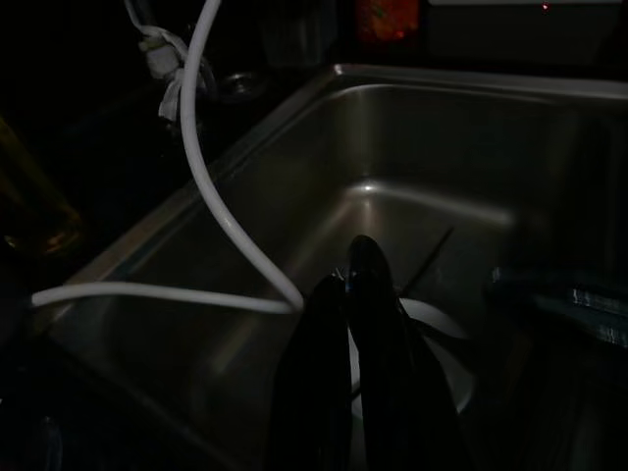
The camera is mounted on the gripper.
<question>Calculate the distance from the point at x=386, y=76 to the point at x=485, y=255. (in millimeters) Reply in plain English.</question>
<answer>The segment joining the point at x=386, y=76 and the point at x=485, y=255 has a length of 288mm.</answer>
<question>Depth reading at the point at x=127, y=378 in millimeters? Reply in plain English.</question>
<answer>The image puts the point at x=127, y=378 at a depth of 286mm.</answer>
<question>Which is nearer to us in this shot, the point at x=386, y=76 or the point at x=48, y=439? Reply in plain English.</question>
<answer>In the depth comparison of the point at x=386, y=76 and the point at x=48, y=439, the closer one is the point at x=48, y=439.</answer>
<question>Which one is more in the foreground, the point at x=485, y=255 or the point at x=72, y=445? Reply in plain English.</question>
<answer>When the point at x=485, y=255 and the point at x=72, y=445 are compared by distance to the camera, the closer is the point at x=72, y=445.</answer>
<question>What depth would a depth sensor at the camera report for the point at x=268, y=114 in millimeters? Reply in plain English.</question>
<answer>The point at x=268, y=114 appears at a camera distance of 512mm.</answer>
<question>How far from the point at x=127, y=378 is the point at x=474, y=229 in millimeters? Reply in plain English.</question>
<answer>The point at x=474, y=229 and the point at x=127, y=378 are 486mm apart.</answer>
